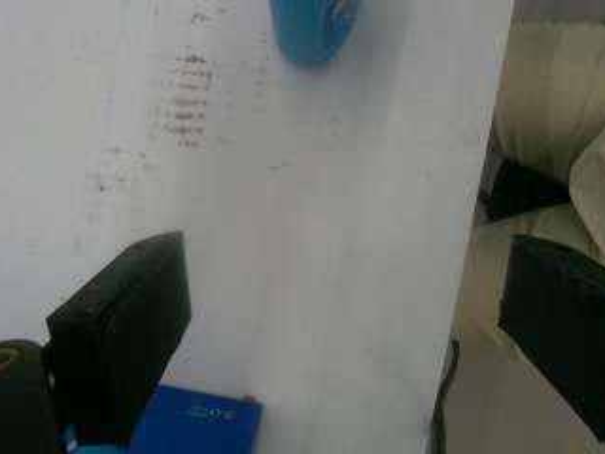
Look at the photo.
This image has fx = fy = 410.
Give me the range from the camera to point (x=27, y=129). The depth is 0.328 m.
What's the camera's distance to the open-topped blue box near (x=197, y=426)? It's 0.282 m away.
Give me the depth of point (x=33, y=40). Approximately 0.327 m.
What is the distance between the camera and point (x=284, y=176)? About 0.323 m.
Which one is deeper in the image, point (x=596, y=209) or point (x=116, y=157)? point (x=596, y=209)
how far away is point (x=390, y=76) from the camera in this shot I'd estimate 0.320 m.
